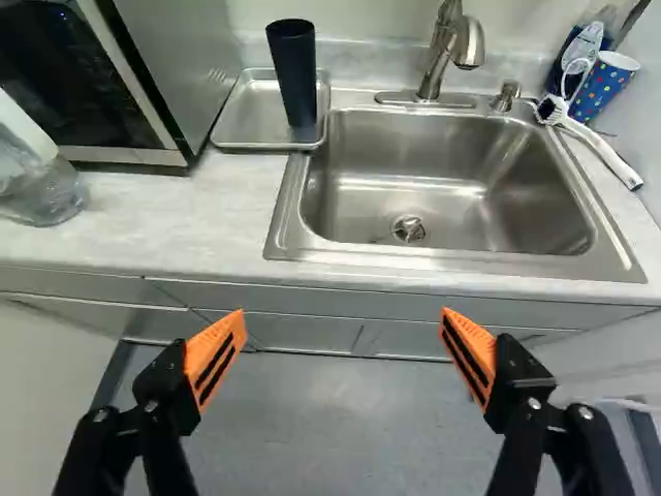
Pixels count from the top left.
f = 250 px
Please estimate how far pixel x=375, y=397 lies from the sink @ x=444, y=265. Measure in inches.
My estimate is 28.9 inches.
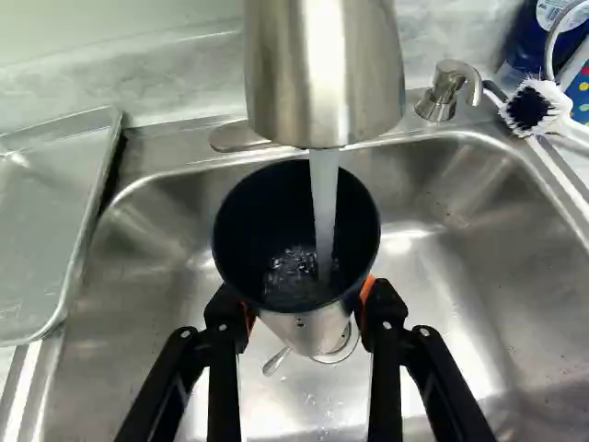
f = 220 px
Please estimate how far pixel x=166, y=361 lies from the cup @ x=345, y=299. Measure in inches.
My estimate is 3.5 inches.
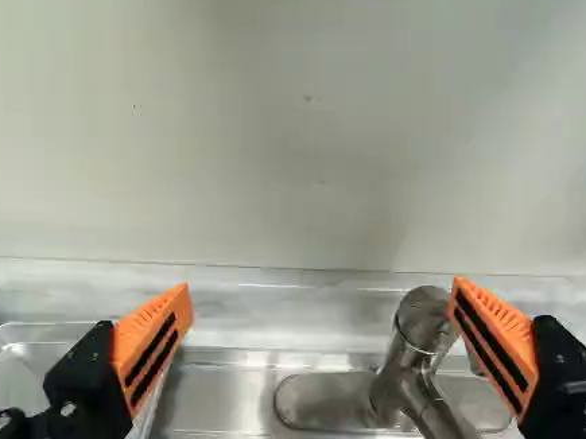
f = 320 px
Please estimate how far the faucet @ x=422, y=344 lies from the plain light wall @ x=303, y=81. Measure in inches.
My estimate is 8.5 inches.
